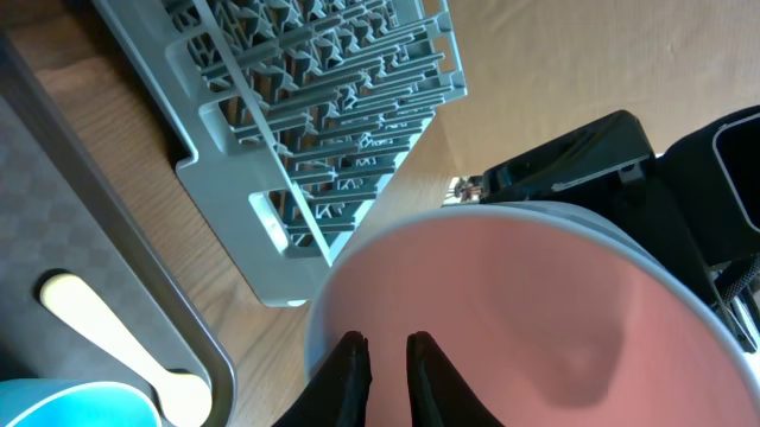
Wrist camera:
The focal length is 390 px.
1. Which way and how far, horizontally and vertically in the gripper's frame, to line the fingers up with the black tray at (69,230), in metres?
Left 0.194 metres and down 0.041 metres.
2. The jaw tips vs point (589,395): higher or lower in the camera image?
Higher.
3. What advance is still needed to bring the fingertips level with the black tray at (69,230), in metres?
0.137 metres.
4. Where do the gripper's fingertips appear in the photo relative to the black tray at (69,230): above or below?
Below.
